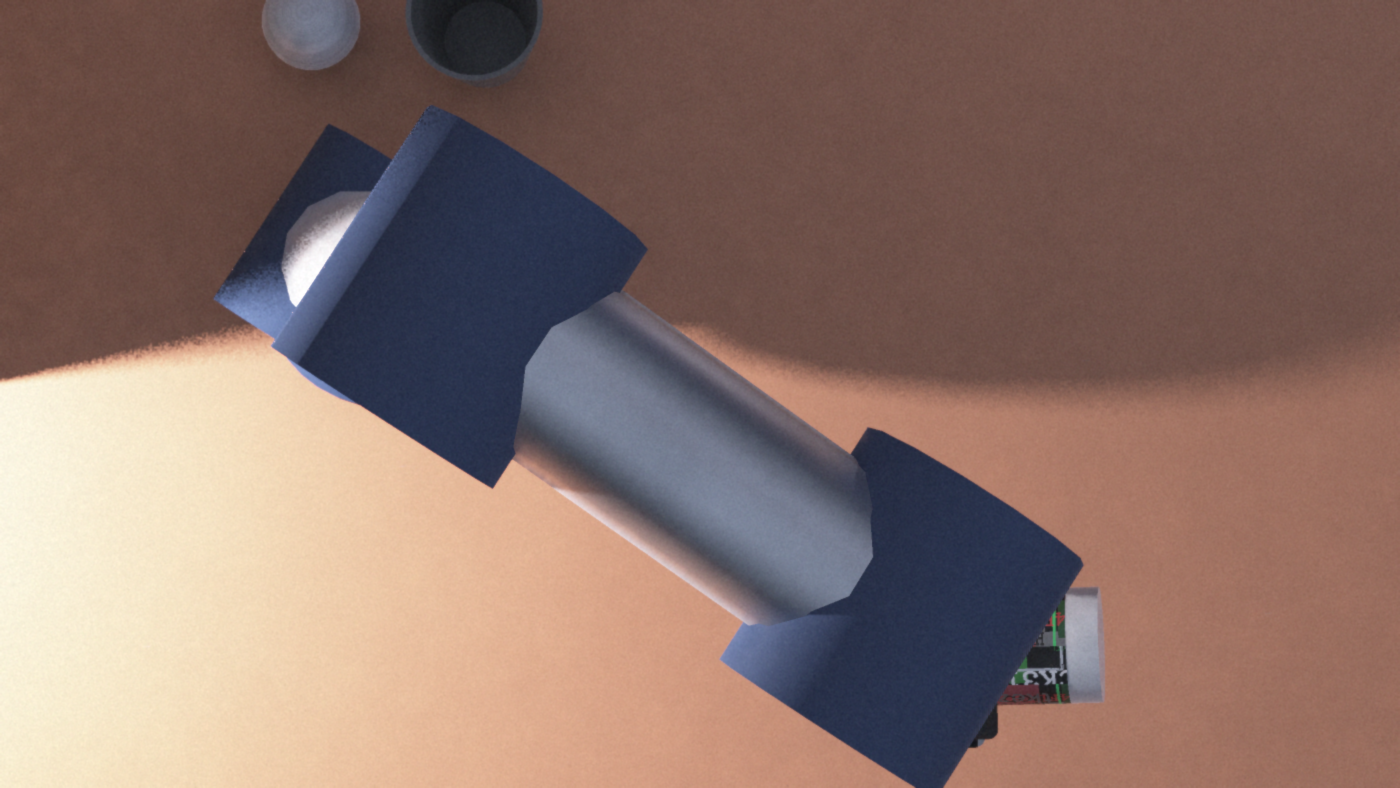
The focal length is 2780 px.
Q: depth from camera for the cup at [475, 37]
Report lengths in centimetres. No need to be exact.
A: Approx. 165 cm.
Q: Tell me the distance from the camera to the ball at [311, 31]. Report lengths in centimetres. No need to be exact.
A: Approx. 160 cm.
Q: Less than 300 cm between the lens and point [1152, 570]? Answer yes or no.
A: Yes.
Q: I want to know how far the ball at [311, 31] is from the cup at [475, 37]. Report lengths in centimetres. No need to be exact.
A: Approx. 10 cm.
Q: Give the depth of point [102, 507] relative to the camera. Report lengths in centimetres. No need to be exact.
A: Approx. 163 cm.
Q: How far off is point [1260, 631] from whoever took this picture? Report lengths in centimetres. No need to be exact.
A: Approx. 163 cm.
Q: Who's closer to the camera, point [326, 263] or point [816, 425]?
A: Point [326, 263].
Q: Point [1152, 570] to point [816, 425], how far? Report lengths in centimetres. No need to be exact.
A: Approx. 21 cm.
